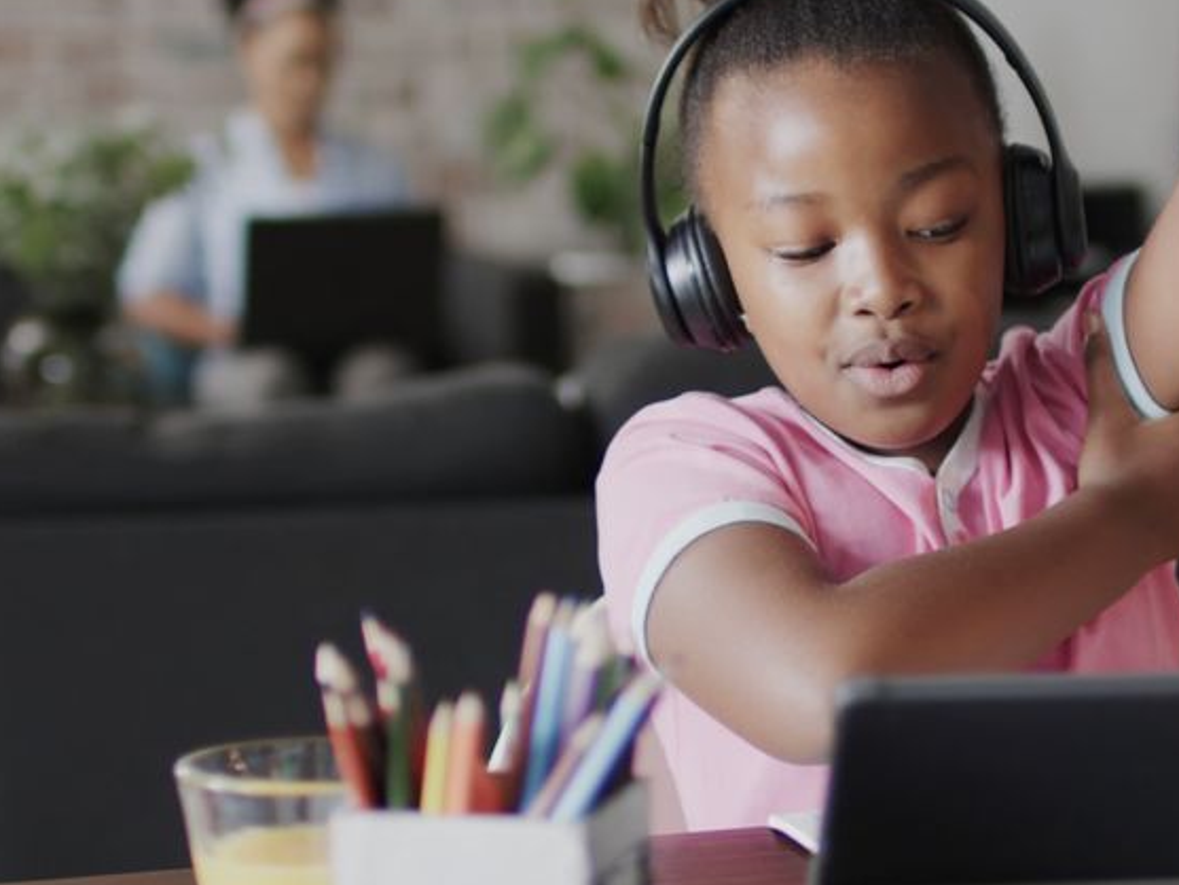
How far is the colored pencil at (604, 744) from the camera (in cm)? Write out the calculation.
Edges: (657, 678), (557, 822)
Actual span across the view: about 4.5 cm
Span in pixels = sqrt((657 - 557)^2 + (822 - 678)^2) = 175 px
Focal length: about 2440 px
Depth = focal length * actual span / span in pixels = 2440 * 4.5 / 175 = 62.7 cm
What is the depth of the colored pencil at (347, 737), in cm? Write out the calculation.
Edges: (332, 643), (365, 810)
Actual span across the view: about 4.6 cm
Span in pixels = sqrt((365 - 332)^2 + (810 - 643)^2) = 170 px
Depth = focal length * actual span / span in pixels = 2440 * 4.6 / 170 = 66.0 cm
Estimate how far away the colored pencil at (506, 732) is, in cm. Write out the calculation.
Edges: (517, 680), (498, 772)
Actual span across the view: about 2.5 cm
Span in pixels = sqrt((517 - 498)^2 + (772 - 680)^2) = 94 px
Depth = focal length * actual span / span in pixels = 2440 * 2.5 / 94 = 64.9 cm
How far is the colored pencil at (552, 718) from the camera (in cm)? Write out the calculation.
Edges: (561, 598), (532, 804)
Actual span across the view: about 5.5 cm
Span in pixels = sqrt((561 - 532)^2 + (804 - 598)^2) = 208 px
Depth = focal length * actual span / span in pixels = 2440 * 5.5 / 208 = 64.5 cm
